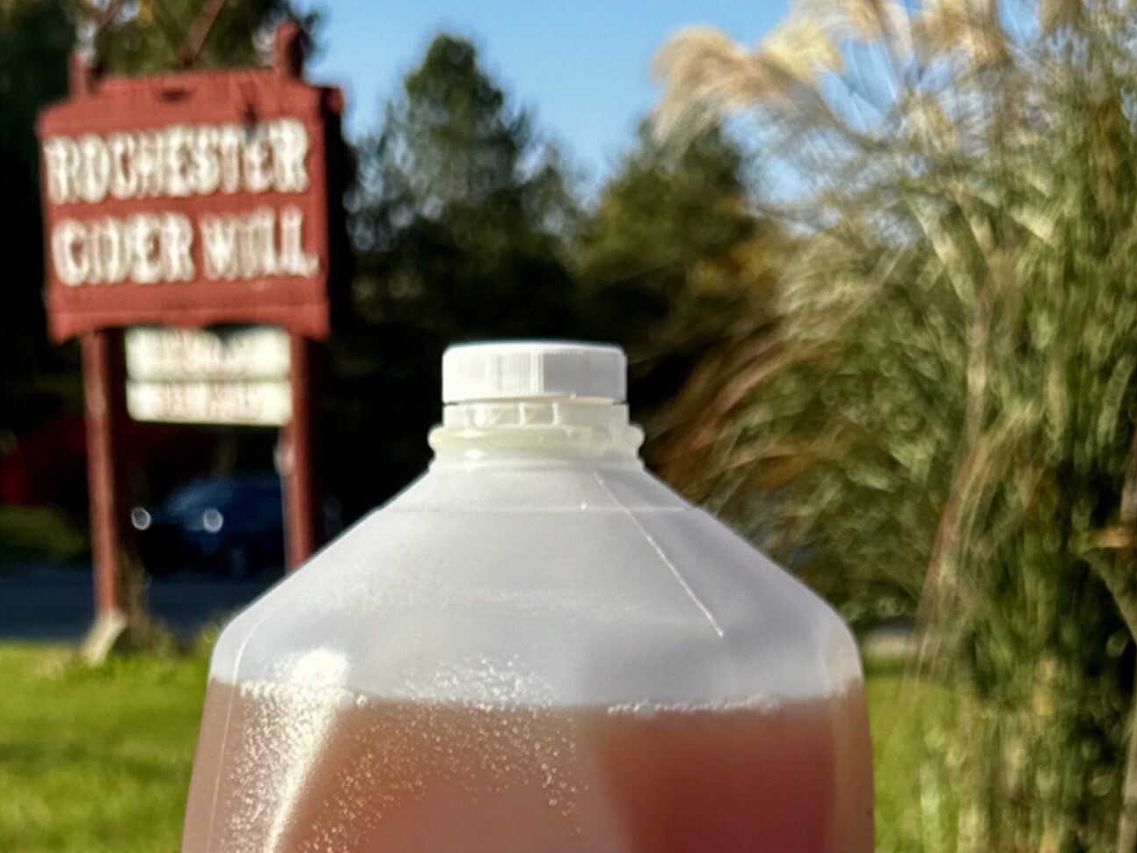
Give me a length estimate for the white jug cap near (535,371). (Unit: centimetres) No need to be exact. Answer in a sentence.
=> End to end, the white jug cap near (535,371) spans about 4 cm.
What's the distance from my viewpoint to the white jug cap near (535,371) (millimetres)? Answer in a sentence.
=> In camera coordinates, the white jug cap near (535,371) has a depth of 779 mm.
